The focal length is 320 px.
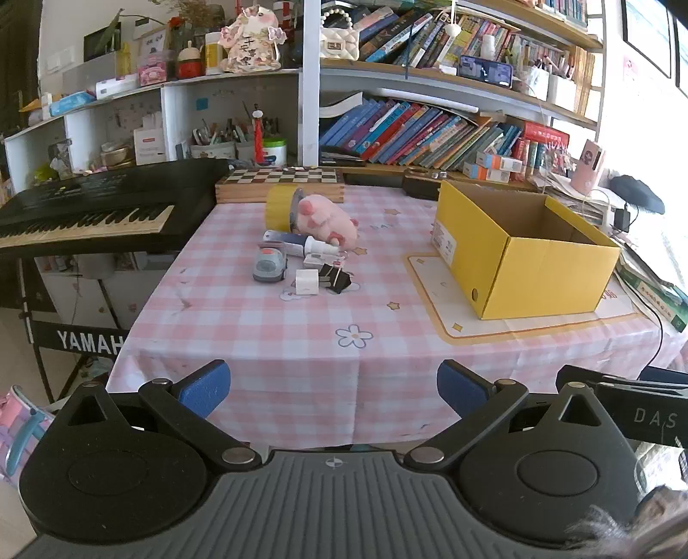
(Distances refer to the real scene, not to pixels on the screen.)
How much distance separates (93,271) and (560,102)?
1.668 metres

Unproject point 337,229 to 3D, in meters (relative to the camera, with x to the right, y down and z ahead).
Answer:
(0.008, -0.085, 0.478)

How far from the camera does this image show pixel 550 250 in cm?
31.9

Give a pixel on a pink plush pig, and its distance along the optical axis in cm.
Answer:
[328, 219], 47.9 cm

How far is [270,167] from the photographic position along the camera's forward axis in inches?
30.20

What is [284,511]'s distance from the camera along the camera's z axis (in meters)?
0.045

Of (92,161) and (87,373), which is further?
(87,373)

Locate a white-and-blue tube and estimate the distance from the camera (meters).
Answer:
(296,245), 0.471 meters

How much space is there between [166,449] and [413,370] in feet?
1.020

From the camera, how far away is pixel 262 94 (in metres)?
0.904

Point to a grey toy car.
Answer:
[270,265]

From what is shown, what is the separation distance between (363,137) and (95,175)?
0.819m

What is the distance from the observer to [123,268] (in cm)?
99.9

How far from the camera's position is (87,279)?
970 mm

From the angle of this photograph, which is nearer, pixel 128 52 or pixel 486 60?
pixel 486 60

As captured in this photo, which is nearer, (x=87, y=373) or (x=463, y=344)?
(x=463, y=344)

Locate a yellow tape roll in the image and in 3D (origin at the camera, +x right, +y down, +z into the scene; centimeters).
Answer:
[282, 208], at (-7.8, -12.2, 49.4)

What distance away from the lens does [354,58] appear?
0.646 metres

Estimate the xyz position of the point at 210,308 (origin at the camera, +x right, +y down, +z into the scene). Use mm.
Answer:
(-150, 27, 380)

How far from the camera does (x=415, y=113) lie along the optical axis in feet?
2.586

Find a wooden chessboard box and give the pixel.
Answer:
(282, 182)

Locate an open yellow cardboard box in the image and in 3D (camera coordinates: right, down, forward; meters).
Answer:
[522, 251], at (0.217, -0.039, 0.319)

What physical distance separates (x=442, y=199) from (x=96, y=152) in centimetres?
115.6
